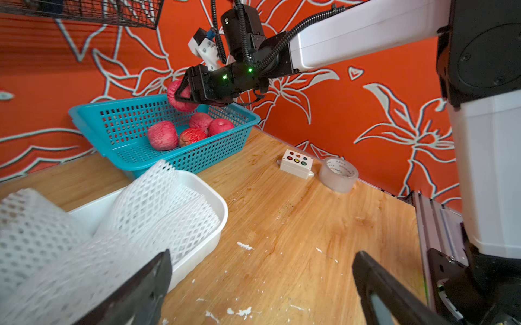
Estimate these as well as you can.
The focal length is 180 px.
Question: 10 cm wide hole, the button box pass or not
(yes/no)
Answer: Yes

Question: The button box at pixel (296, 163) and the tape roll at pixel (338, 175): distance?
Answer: 10.9 cm

